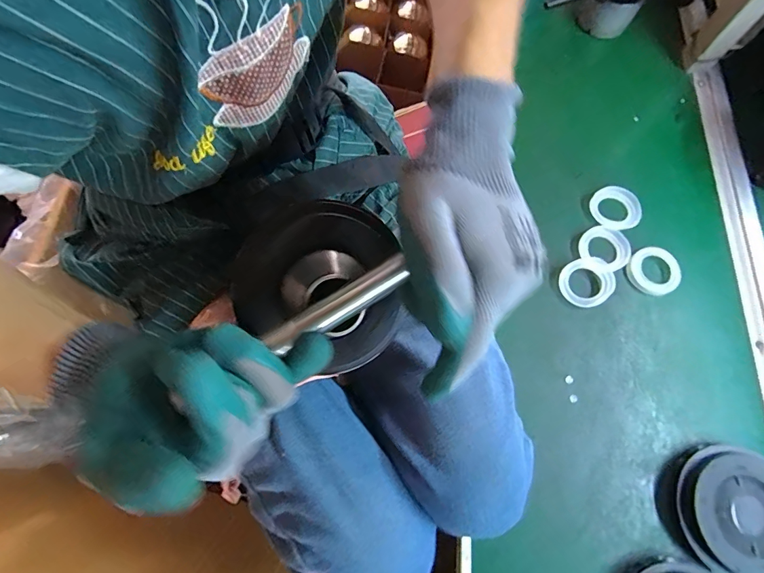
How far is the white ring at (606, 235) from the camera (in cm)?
48.0
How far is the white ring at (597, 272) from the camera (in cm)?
46.6
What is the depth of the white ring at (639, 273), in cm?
47.4
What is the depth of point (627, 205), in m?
0.486
